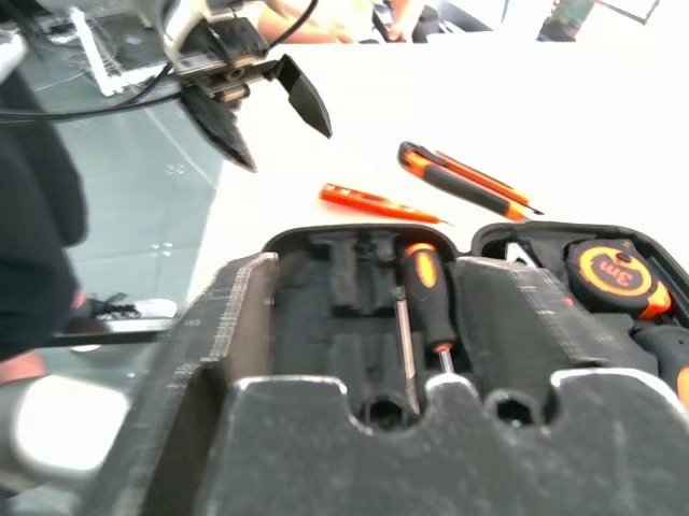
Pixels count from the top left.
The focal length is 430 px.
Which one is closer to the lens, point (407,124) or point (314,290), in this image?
point (314,290)
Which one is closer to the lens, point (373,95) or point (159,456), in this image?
point (159,456)
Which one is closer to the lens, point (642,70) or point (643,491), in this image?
point (643,491)
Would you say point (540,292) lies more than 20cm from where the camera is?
no
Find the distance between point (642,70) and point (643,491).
approximately 73.2cm
